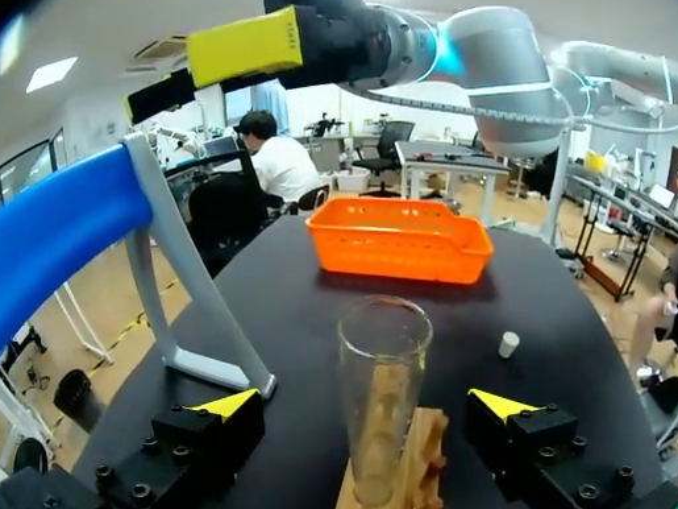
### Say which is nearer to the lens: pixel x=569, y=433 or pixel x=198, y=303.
Pixel x=569, y=433

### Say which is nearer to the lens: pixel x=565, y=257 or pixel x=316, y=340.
Pixel x=316, y=340

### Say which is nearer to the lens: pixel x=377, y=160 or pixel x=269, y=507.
Pixel x=269, y=507

